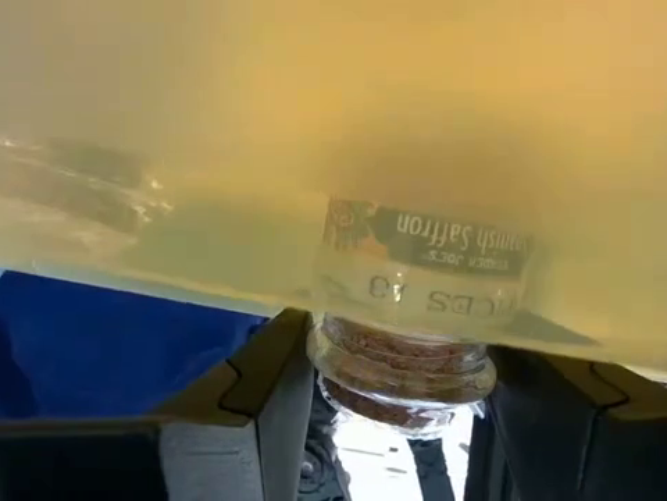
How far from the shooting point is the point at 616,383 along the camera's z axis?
6.5 centimetres

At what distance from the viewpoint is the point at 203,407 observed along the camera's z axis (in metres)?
0.06

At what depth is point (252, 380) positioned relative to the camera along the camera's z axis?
0.07 meters

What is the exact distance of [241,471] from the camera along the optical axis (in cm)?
4.9

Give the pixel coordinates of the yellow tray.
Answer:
(335,125)

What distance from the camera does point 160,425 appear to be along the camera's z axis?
0.04 metres

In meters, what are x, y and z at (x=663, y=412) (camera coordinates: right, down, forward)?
(0.043, 0.021, 0.056)

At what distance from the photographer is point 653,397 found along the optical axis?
61mm

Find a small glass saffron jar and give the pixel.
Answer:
(405, 327)

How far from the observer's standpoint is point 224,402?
2.46 inches

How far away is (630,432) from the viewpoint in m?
0.05
